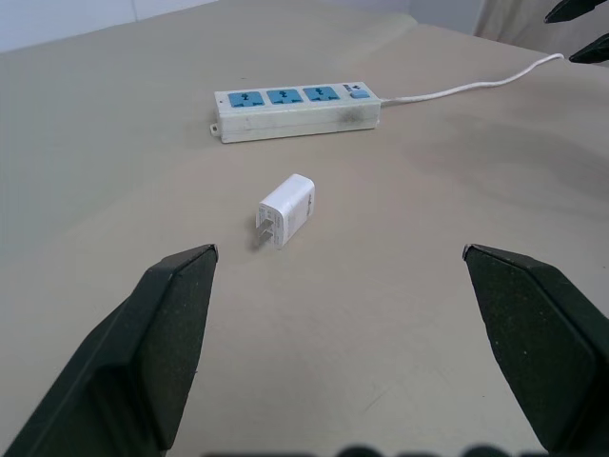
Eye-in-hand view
Estimate depth: the surface at [502, 341].
3.3 in.
What's the depth of the surface at [320, 134] in this frame?
15.5 in.
the depth at the surface at [486, 208]?
12.5 in.
Who's farther from the camera here, the surface at [172, 355] or the surface at [204, 168]?
The surface at [204, 168].
If you measured straight from the surface at [502, 341] to the surface at [320, 134] with a ruler, what would you get?
13.2 in.
Where along the depth axis is the surface at [219, 205], counting from the camera?
11.8 in.
